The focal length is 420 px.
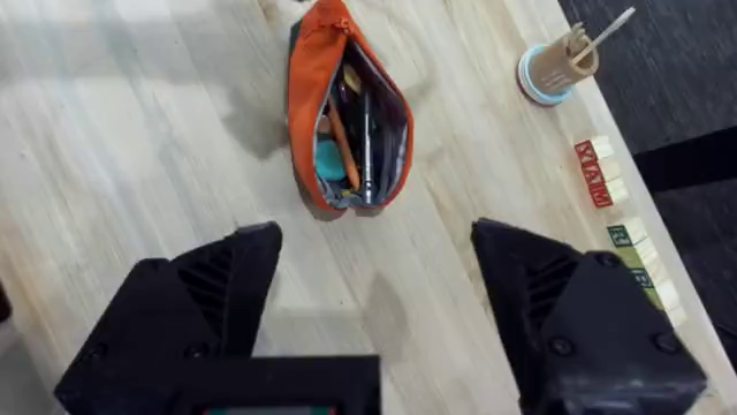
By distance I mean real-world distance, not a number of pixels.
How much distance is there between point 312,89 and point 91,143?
21.9 cm

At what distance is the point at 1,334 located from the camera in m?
0.360

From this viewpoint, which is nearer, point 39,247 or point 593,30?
point 39,247

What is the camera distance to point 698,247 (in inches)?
70.38

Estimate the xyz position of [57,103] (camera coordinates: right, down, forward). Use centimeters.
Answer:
(-30.0, -9.3, 39.8)

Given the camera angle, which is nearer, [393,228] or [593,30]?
[393,228]

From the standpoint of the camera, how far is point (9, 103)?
0.387 metres

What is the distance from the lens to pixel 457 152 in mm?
518

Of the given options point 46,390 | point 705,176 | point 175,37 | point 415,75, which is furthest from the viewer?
point 705,176

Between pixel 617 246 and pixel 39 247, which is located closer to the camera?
pixel 39 247

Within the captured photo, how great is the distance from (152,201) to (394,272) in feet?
0.849

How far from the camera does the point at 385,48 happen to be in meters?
0.510

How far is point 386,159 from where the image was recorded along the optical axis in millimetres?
436

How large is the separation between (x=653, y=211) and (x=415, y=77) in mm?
392

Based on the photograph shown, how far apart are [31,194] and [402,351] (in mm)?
390

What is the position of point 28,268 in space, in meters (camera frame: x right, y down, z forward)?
(-0.306, 0.059, 0.373)

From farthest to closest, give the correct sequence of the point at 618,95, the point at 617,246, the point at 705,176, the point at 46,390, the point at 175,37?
the point at 618,95 → the point at 705,176 → the point at 617,246 → the point at 175,37 → the point at 46,390

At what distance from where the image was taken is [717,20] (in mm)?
2047

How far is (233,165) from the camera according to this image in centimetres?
43.7

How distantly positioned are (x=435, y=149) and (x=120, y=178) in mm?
338

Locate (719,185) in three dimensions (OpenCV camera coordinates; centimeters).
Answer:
(152.6, -7.2, 185.6)

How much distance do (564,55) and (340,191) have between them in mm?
309

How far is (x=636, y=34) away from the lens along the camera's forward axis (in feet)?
6.109
